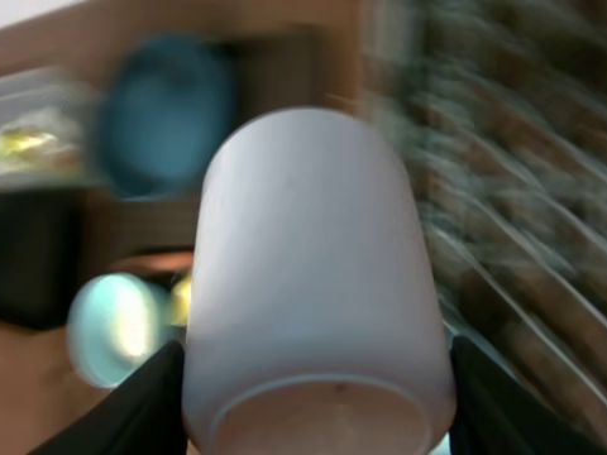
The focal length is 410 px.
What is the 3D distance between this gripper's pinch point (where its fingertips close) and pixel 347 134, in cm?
6.1

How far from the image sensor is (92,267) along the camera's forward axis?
21.48 inches

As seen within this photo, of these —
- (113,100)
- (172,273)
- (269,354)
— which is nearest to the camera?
(269,354)

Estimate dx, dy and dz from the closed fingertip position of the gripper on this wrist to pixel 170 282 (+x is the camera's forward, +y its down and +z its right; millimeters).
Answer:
(380, 29, -155)

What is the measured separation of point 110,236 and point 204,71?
0.803 ft

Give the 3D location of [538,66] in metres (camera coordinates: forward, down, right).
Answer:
(0.330, -0.132, 0.192)

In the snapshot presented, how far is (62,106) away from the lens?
60.2cm

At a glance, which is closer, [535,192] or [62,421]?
[535,192]

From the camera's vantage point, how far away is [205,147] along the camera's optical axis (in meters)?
0.48

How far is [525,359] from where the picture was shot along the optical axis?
30.8 centimetres

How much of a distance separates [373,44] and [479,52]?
106mm

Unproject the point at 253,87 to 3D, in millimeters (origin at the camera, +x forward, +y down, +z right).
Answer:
(469, -160, -57)

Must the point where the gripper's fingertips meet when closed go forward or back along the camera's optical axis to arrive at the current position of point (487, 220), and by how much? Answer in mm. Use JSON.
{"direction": "forward", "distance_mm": 232}

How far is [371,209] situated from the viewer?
0.09 m

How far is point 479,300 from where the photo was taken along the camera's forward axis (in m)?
0.33

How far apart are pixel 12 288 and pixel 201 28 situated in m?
0.47

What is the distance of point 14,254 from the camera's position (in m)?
0.62

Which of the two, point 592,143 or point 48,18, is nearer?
point 592,143

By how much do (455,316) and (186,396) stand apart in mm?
301

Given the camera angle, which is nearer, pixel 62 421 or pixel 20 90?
pixel 62 421

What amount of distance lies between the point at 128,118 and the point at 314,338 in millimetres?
539

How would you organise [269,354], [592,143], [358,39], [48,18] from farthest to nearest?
[48,18], [358,39], [592,143], [269,354]

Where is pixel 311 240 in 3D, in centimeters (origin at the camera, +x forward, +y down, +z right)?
(8.4, 0.3, 0.2)

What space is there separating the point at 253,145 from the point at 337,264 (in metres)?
0.04

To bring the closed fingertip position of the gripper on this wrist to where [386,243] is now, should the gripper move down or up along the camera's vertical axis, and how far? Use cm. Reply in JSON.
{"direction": "up", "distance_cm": 3.1}

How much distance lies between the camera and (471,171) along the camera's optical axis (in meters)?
0.34

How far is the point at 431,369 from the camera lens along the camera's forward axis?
0.07m
